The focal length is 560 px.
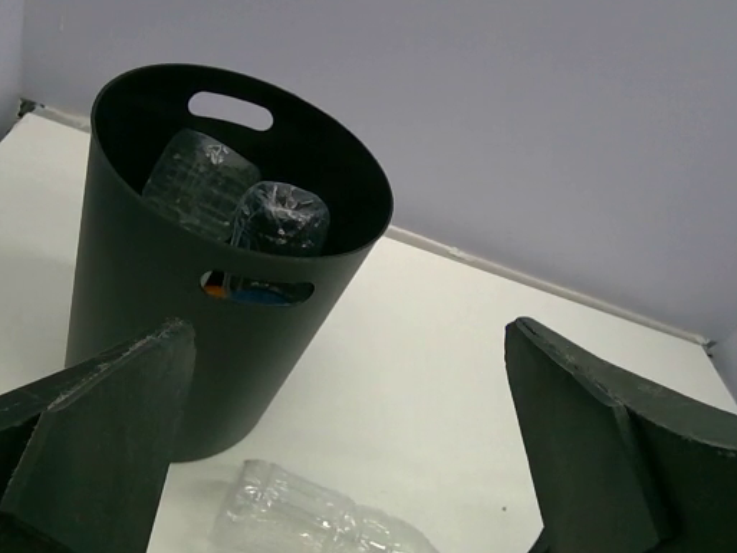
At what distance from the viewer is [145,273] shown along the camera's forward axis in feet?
0.994

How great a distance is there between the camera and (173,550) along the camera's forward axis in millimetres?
404

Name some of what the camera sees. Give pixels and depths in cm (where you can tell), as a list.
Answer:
- bin (217, 257): 28.5 cm
- clear bottle (332, 533)

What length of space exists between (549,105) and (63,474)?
0.720 meters

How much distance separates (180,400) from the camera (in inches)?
5.55

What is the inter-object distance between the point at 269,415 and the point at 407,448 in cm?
14.1

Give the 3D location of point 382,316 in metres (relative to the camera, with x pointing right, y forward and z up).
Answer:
(0.017, 0.678, -0.048)

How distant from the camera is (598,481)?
0.306 feet

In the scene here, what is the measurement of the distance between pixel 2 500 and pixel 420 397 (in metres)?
0.558

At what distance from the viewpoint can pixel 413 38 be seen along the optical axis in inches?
25.37

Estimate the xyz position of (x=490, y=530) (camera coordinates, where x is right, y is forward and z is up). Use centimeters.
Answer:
(11.5, 53.1, -23.9)

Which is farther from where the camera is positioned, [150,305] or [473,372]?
[473,372]

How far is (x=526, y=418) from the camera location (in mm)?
135

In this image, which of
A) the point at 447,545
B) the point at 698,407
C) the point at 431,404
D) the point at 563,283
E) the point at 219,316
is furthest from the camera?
the point at 563,283

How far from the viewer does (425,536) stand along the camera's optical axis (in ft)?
1.633

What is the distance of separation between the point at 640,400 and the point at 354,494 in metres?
0.447

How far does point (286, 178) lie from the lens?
1.511 feet
